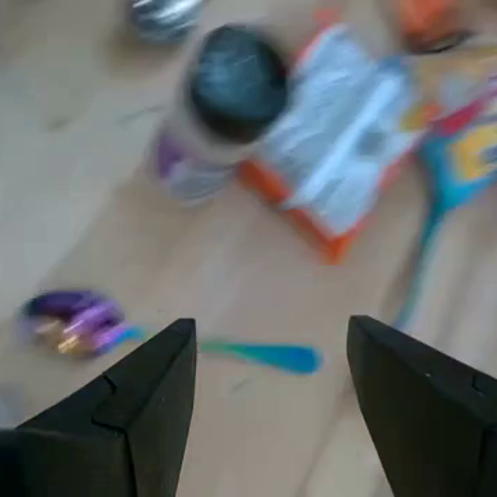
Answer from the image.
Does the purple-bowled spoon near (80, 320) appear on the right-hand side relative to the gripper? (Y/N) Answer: N
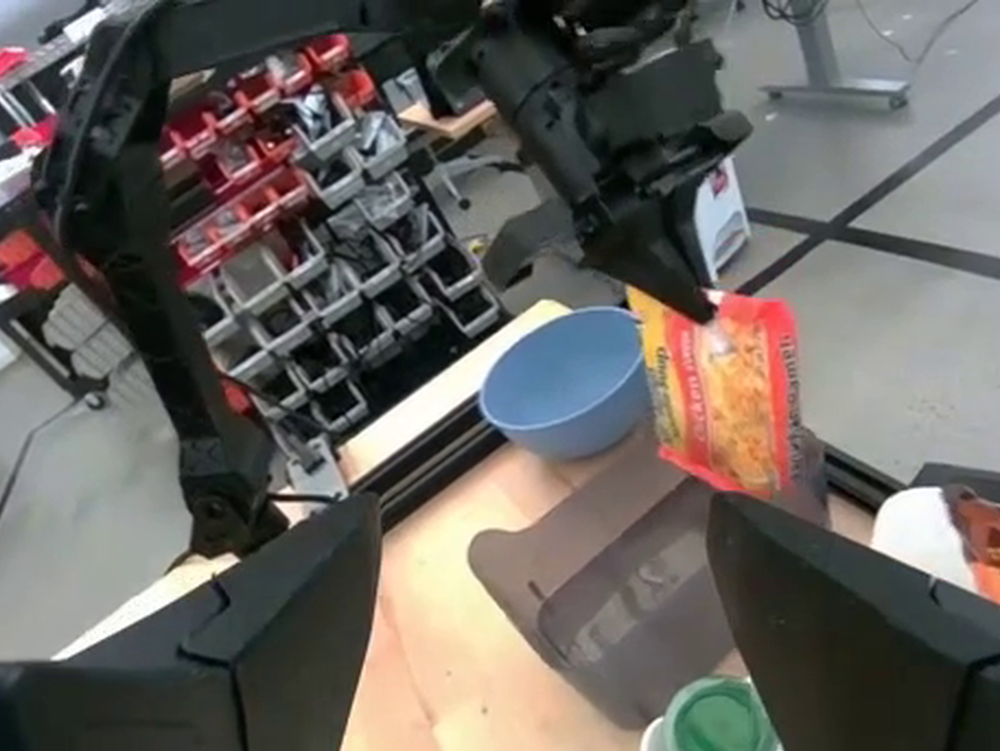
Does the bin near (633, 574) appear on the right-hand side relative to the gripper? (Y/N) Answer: Y
